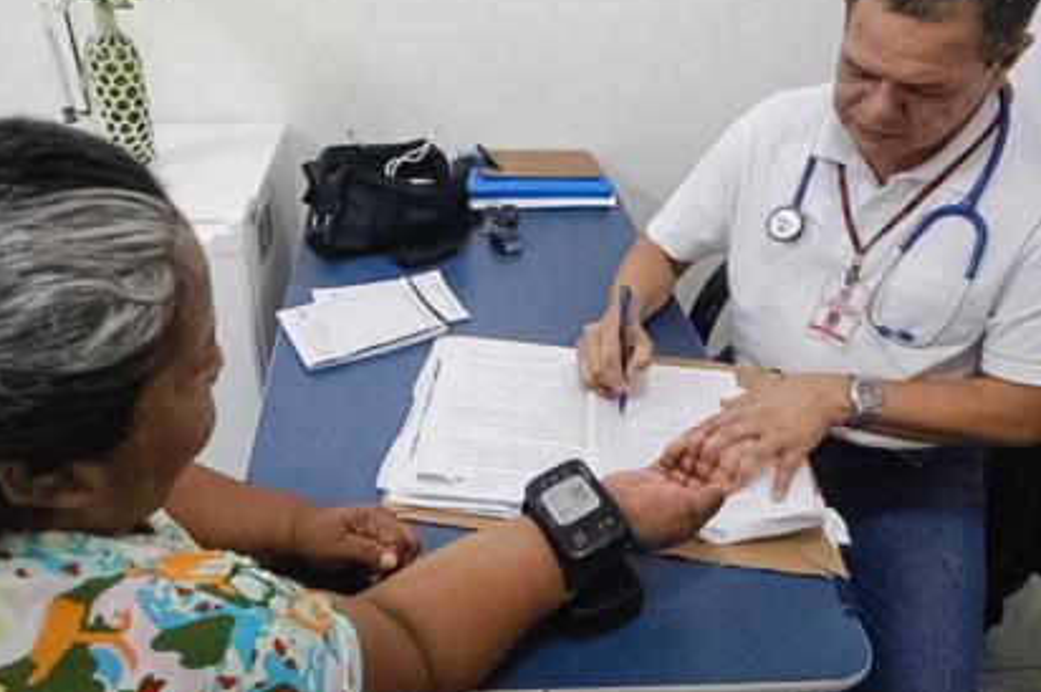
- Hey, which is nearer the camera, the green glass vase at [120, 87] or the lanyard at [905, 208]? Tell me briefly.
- That's the lanyard.
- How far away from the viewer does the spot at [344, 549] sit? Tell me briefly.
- I'd estimate 0.790m.
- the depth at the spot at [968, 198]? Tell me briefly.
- Roughly 0.980m.
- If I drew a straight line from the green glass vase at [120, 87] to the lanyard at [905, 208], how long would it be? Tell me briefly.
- roughly 1.019m
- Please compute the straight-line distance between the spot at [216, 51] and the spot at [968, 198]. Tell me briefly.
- It's about 1.095m.
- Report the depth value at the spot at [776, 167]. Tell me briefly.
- The spot at [776, 167] sits about 1.108m away.
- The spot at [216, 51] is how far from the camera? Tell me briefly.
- That's 1.506m.
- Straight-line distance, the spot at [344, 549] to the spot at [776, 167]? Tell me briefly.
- About 0.685m.
